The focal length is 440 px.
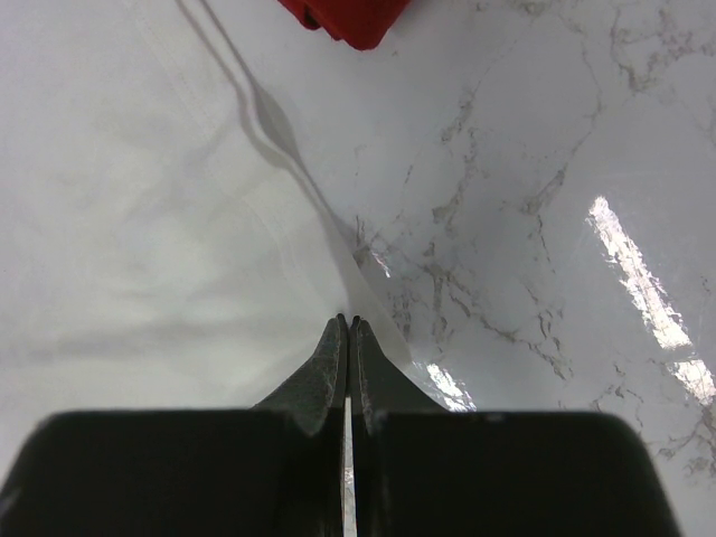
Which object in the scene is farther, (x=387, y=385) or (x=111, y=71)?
(x=111, y=71)

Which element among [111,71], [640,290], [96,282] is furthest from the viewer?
[96,282]

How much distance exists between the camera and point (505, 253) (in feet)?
0.445

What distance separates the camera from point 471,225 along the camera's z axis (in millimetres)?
137

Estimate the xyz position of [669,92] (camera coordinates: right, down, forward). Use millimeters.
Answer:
(81, -46, 111)

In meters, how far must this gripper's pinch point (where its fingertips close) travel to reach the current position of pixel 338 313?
0.015

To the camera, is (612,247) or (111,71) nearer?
(612,247)

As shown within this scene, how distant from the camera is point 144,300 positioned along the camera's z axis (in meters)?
0.197

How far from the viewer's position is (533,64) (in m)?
0.121

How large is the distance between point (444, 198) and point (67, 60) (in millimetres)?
168

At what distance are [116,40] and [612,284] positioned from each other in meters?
0.198

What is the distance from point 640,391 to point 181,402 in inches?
7.28

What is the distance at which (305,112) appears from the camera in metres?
0.148

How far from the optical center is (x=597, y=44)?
11.4cm

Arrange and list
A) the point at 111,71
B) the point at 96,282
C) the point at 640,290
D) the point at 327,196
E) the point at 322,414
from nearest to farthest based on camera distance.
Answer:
the point at 322,414 < the point at 640,290 < the point at 327,196 < the point at 111,71 < the point at 96,282

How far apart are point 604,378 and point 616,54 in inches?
3.65

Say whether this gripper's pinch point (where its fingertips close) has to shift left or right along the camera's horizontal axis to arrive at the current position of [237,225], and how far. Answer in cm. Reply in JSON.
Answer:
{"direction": "left", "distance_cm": 4.4}

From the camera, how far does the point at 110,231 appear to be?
0.195m

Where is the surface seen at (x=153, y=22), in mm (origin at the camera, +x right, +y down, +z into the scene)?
(-75, -92, 161)

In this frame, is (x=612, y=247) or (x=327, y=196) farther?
(x=327, y=196)

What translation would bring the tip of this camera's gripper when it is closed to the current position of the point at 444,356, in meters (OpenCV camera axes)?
(0.033, 0.009, 0.002)

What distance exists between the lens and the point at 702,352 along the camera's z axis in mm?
122

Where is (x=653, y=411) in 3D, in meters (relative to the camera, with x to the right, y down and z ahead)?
(0.090, 0.043, 0.130)

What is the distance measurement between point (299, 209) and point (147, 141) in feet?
0.238

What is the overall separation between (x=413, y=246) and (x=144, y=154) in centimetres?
11.7

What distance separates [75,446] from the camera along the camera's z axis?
3.2cm

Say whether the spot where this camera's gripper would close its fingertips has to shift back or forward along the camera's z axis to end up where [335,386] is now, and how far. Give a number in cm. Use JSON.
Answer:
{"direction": "back", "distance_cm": 6.0}
